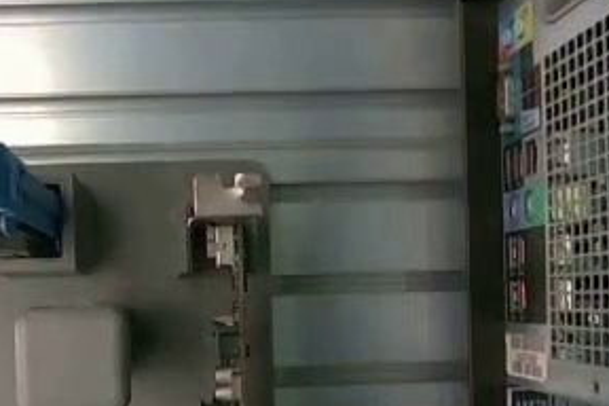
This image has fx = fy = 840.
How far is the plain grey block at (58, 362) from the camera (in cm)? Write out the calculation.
Real size: about 2.9 cm
Edges: (15, 362), (127, 362)
Size in the image = 127 - 15 = 112 px
Depth = focal length * real size / size in the image = 840 * 2.9 / 112 = 21.8 cm
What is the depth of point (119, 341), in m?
0.22
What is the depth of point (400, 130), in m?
0.36
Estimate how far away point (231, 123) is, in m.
0.36
